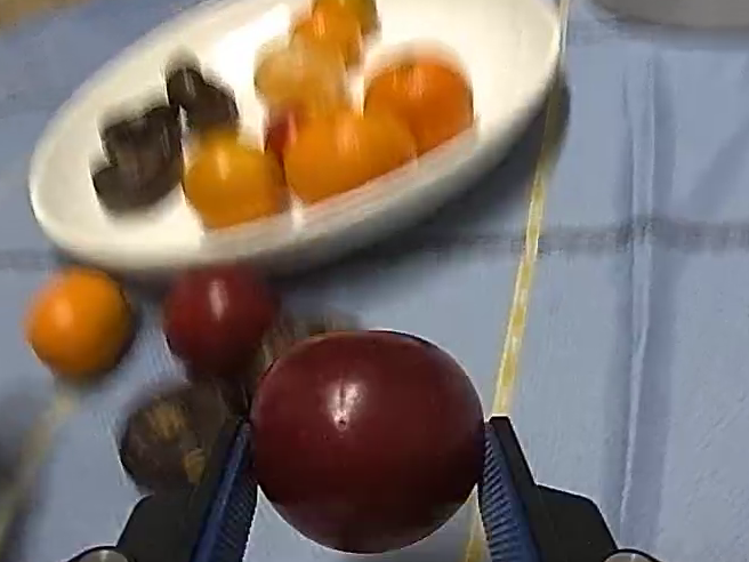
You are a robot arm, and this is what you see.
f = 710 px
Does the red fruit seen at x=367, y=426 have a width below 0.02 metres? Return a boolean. False
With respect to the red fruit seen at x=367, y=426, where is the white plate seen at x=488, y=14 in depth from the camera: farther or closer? Farther.
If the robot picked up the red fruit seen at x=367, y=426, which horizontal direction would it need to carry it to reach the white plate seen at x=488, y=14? Right.
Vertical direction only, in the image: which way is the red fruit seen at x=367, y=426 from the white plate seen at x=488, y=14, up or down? Down.
